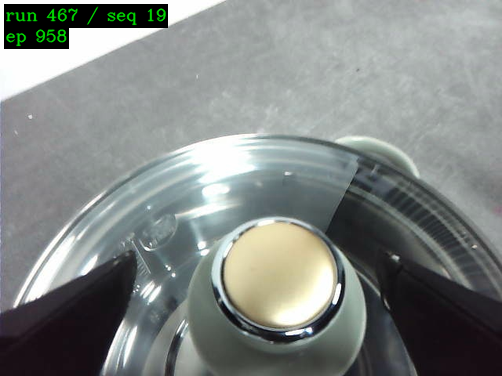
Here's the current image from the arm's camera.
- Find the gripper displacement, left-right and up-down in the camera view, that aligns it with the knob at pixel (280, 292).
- Right 8 mm, down 4 mm
